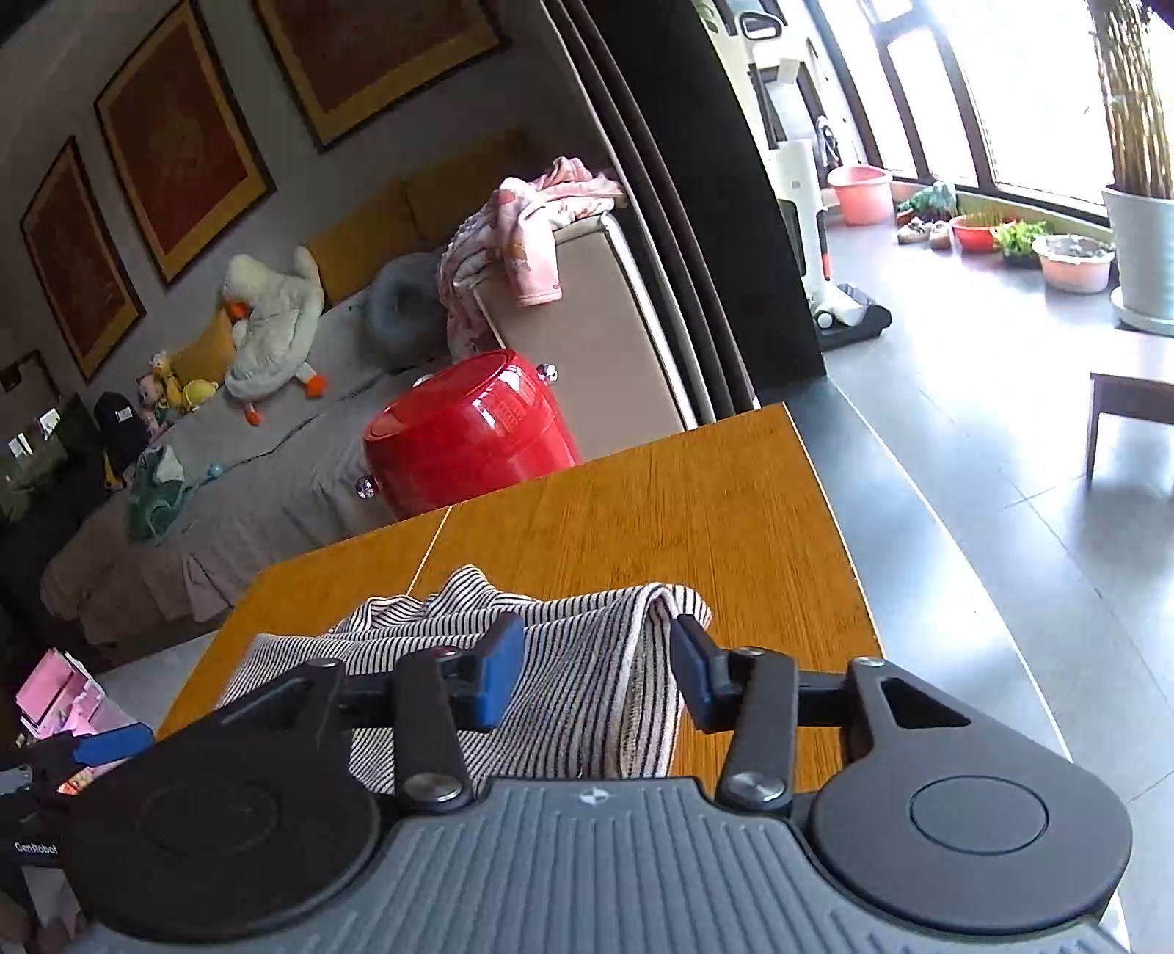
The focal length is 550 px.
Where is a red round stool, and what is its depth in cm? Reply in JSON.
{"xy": [478, 428], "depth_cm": 61.5}
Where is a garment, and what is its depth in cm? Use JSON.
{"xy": [511, 230], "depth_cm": 74.9}
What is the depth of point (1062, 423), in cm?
89.2
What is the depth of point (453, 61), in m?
1.225
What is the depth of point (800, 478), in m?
0.290
